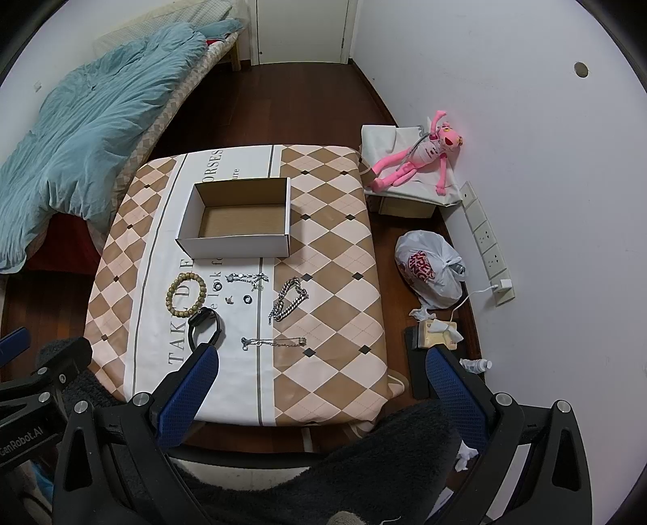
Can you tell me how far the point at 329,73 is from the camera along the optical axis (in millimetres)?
1649

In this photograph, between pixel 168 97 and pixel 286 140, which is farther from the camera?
pixel 286 140

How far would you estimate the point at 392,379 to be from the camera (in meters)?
0.421

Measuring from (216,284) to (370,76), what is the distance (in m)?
1.947

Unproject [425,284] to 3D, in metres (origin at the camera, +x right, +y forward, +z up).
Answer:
(0.340, 0.769, -0.033)

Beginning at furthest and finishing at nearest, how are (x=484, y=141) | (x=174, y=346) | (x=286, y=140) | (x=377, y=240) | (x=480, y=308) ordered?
1. (x=286, y=140)
2. (x=377, y=240)
3. (x=480, y=308)
4. (x=484, y=141)
5. (x=174, y=346)

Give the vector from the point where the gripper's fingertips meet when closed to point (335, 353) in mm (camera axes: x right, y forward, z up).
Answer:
(20, 231, -81)

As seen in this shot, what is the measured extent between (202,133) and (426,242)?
53.57 inches

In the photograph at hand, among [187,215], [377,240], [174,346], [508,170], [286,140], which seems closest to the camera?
[174,346]

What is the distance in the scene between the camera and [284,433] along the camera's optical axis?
0.653 meters

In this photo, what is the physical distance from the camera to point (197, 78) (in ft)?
2.705

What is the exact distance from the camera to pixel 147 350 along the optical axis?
329 mm

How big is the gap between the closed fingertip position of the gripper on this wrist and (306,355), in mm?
243

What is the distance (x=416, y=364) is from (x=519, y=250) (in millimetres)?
496

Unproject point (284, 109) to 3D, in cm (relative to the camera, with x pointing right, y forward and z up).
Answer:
(-24.0, 132.5, 105.2)

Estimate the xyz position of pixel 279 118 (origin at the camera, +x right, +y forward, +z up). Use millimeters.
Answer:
(-254, 1278, 946)

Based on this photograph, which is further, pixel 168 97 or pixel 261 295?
pixel 168 97

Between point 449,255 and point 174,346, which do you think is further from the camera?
point 449,255

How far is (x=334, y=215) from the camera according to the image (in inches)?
18.07

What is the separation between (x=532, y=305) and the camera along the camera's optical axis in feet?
1.654

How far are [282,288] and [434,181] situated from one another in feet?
2.589

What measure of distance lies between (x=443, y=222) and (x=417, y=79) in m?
0.731

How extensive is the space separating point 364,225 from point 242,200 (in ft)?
0.772

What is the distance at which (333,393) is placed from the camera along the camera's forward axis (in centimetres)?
33.5

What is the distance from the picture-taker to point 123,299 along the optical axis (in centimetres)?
35.7

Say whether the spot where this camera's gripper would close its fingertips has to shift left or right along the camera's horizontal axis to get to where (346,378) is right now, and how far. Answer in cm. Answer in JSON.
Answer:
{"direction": "right", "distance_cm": 3.5}

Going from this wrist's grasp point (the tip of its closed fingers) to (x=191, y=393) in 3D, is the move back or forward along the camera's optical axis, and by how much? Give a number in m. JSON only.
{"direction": "back", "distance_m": 0.050}
